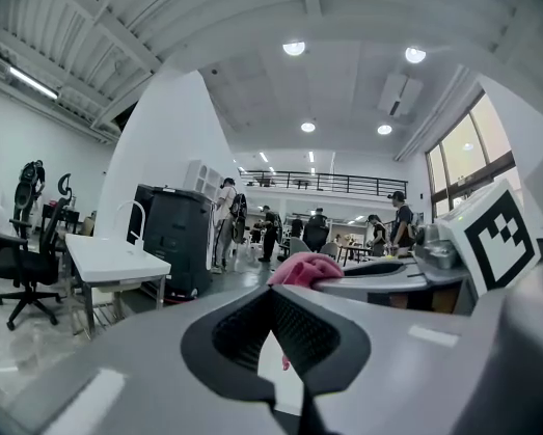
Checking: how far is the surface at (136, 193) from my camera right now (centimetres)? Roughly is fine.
The camera is 131 centimetres from the surface at (136, 193).

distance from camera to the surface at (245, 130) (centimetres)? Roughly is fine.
It's roughly 705 centimetres from the lens.

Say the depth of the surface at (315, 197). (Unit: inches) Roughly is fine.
Around 237 inches.

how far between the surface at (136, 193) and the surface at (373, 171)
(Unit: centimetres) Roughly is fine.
I'd say 763 centimetres.

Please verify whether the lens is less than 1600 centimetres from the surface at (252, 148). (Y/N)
Y

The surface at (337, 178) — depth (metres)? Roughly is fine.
Around 6.38 metres.

